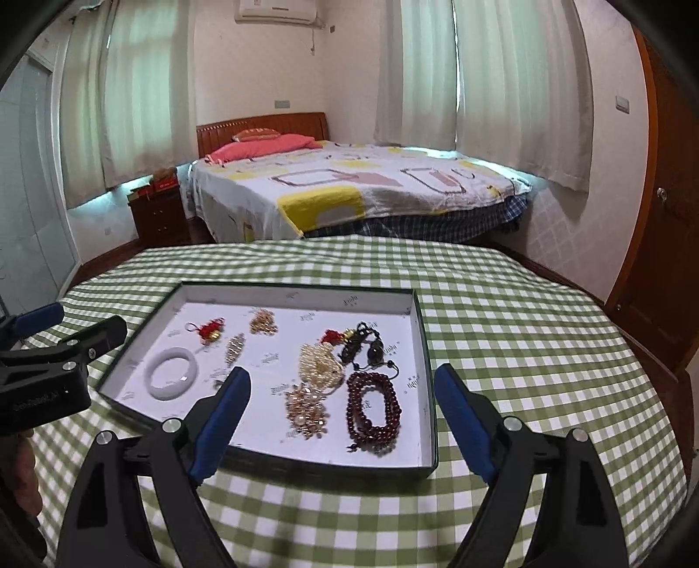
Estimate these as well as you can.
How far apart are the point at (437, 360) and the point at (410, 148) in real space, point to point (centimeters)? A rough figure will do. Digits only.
201
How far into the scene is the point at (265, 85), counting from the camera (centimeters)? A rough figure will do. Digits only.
195
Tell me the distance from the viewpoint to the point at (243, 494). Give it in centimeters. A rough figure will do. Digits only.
16
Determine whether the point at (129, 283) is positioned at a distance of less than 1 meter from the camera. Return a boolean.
true
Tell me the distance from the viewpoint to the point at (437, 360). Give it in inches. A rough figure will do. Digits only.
11
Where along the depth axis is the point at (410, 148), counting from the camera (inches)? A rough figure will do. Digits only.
70
